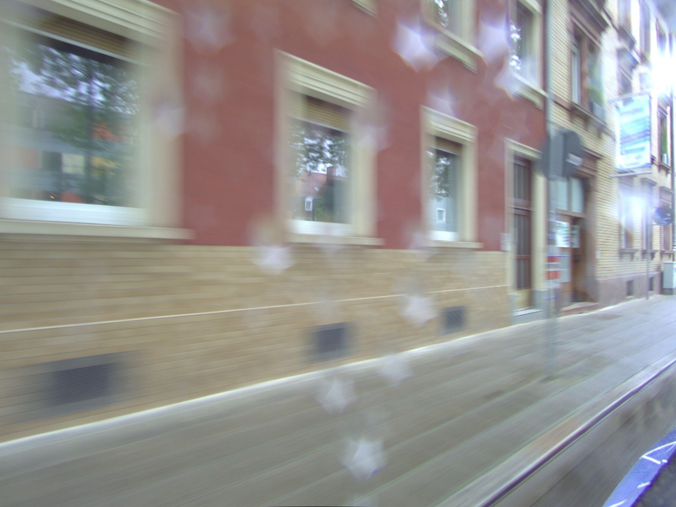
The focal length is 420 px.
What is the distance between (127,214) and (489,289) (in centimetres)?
606

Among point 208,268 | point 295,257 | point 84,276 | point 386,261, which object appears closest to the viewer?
point 84,276

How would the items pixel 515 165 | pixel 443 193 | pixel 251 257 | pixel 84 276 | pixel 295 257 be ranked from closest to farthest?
pixel 84 276
pixel 251 257
pixel 295 257
pixel 443 193
pixel 515 165

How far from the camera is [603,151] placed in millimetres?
11334

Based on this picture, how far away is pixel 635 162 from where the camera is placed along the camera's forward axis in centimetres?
1215

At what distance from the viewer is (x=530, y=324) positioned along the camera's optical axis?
26.9 feet

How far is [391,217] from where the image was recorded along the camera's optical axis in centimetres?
590

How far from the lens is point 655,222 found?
52.2 feet

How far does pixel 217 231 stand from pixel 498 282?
568 cm

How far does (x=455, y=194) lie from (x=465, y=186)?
0.21 metres

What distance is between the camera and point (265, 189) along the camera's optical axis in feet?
14.7

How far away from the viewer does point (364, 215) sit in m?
5.54

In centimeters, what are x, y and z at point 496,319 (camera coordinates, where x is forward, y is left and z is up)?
(773, -285, -114)

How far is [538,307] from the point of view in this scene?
9889 millimetres

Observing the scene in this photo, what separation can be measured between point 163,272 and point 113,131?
1.41m

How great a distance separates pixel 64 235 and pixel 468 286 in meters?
5.93

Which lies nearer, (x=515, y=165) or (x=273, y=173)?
(x=273, y=173)

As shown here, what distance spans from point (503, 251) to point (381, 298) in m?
3.55

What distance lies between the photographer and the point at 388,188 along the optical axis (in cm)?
580

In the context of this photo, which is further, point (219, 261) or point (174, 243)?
point (219, 261)

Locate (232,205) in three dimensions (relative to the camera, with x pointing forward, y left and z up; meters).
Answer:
(4.20, 1.07, 0.47)

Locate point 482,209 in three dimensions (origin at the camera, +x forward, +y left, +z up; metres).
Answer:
(7.53, -2.55, 0.74)

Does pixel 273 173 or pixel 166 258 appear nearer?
pixel 166 258
